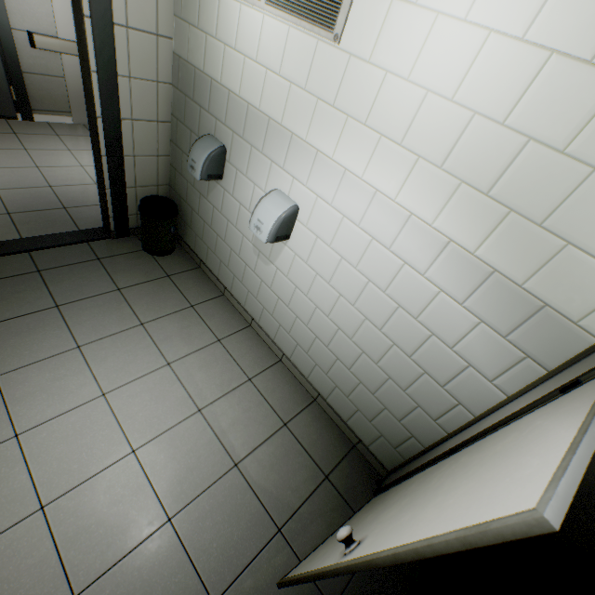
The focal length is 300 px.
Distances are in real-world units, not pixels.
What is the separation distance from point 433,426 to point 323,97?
7.14ft

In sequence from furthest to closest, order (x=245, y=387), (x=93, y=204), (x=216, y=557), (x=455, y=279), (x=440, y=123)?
(x=93, y=204) → (x=245, y=387) → (x=216, y=557) → (x=455, y=279) → (x=440, y=123)

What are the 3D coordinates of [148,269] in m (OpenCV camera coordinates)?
(-1.63, -0.31, 3.24)

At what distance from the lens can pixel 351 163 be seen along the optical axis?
1.77 metres

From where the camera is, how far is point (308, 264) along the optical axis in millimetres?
2287

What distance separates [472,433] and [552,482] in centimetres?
109

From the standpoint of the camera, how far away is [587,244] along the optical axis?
1.18 m

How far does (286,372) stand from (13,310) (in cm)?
237

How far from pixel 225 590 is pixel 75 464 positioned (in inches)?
46.9

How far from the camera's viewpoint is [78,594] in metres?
1.53

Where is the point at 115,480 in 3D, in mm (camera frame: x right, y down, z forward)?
(-1161, 1167, 1900)

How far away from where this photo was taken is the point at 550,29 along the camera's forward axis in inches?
42.1

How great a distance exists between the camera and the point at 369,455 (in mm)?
2457

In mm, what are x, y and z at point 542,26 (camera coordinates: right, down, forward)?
(891, -986, 1082)

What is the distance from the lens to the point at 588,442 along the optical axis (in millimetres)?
665

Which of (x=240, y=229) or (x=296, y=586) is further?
(x=240, y=229)

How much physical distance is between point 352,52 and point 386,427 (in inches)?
94.7

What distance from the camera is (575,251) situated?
1211 millimetres

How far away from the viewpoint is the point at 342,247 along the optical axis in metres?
2.01

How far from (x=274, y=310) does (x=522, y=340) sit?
1.87 meters

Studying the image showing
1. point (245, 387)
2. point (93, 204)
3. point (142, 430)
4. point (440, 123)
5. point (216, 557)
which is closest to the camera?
point (440, 123)

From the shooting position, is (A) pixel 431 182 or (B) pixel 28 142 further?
(B) pixel 28 142
